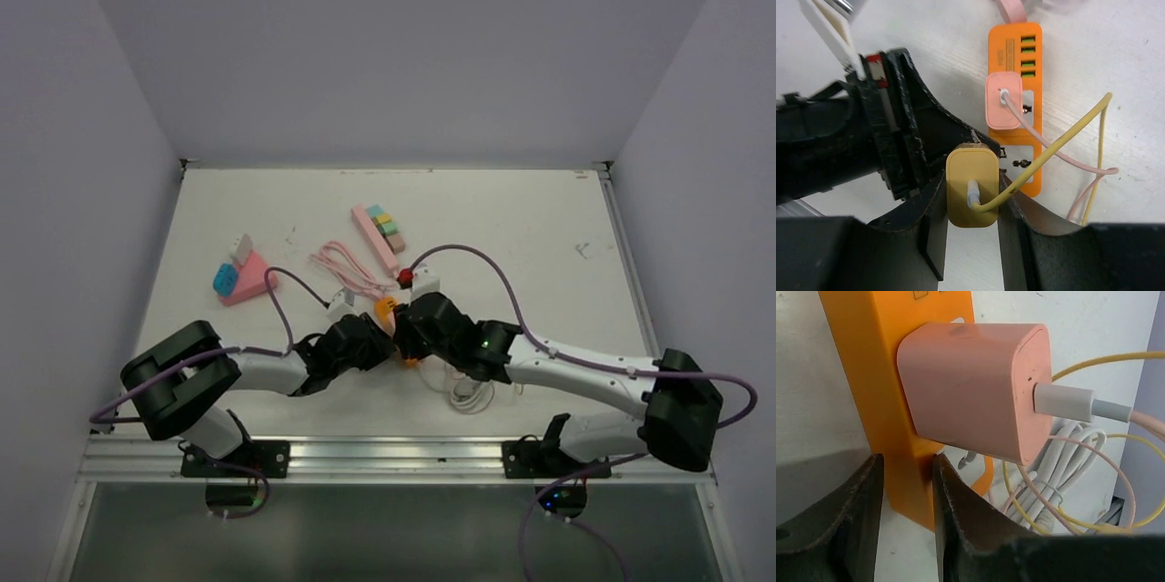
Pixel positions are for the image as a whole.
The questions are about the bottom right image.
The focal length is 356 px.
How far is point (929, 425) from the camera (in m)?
0.125
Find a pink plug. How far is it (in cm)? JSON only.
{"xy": [976, 390], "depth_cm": 10.3}
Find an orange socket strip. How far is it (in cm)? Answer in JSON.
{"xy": [857, 317], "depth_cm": 11.8}
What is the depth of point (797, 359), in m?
0.127
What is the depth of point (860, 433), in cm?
15.6
